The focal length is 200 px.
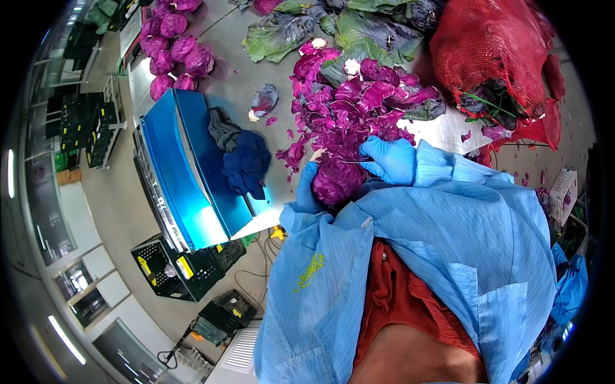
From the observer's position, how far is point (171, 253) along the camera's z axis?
0.718 meters

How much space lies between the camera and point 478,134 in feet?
1.263

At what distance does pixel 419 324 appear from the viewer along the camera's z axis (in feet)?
0.390

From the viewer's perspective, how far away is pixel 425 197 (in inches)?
9.33

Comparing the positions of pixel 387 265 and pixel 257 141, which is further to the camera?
pixel 257 141

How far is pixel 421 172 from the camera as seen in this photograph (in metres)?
0.266

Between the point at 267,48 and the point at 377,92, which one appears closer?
the point at 377,92

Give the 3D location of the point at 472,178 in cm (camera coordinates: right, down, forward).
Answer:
(29.1, -2.5, 23.9)

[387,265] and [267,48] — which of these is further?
[267,48]

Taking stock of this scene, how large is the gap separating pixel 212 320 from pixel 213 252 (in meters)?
1.010

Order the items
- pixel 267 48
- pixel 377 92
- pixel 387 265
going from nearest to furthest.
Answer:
pixel 387 265 → pixel 377 92 → pixel 267 48

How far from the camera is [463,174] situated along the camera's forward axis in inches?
9.75

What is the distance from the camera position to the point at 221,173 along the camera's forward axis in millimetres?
557

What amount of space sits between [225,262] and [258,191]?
708mm

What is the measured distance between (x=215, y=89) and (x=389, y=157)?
0.599 metres

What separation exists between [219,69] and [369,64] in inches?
19.24

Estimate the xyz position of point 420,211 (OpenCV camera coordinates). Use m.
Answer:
(0.155, 0.023, 0.221)

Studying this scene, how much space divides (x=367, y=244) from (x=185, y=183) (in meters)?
0.510

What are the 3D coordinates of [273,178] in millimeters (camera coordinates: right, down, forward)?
(-87, -47, 615)

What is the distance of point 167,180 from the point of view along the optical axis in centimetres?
50.3

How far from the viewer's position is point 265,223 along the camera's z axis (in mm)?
638

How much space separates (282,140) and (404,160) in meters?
0.369

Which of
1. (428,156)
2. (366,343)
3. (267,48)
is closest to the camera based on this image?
(366,343)
